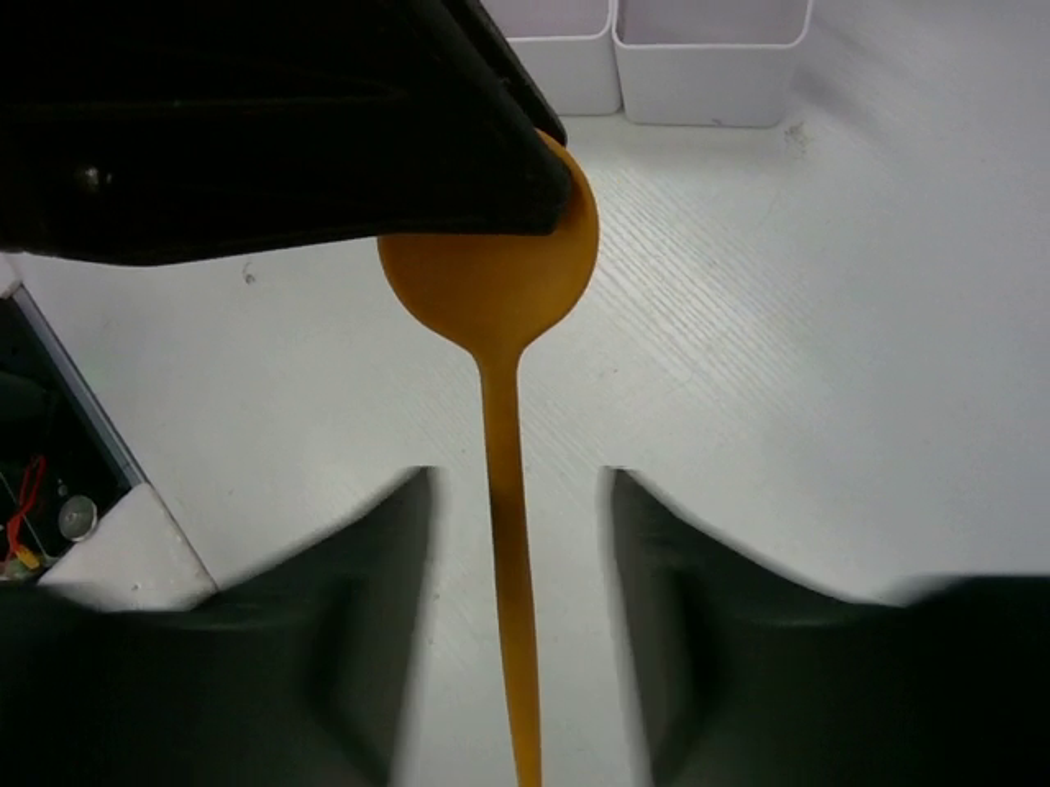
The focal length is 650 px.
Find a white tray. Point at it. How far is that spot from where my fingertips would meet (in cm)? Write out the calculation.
Where the fingertips would meet: at (519, 481), depth ≈ 14.9 cm
White tray: at (701, 61), depth ≈ 32.6 cm
Ahead = object depth − fingertip depth = 32.6 − 14.9 = 17.7 cm
Right of the fingertips ≈ 9.3 cm
Down from the fingertips ≈ -18.9 cm
Total distance = √(ahead² + right² + down²) = √(17.7² + 9.3² + (-18.9)²) = 27.5 cm
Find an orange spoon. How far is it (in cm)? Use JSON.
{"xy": [489, 294], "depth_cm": 11.7}
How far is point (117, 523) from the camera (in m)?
0.418
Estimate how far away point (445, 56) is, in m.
0.086
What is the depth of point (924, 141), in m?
0.352
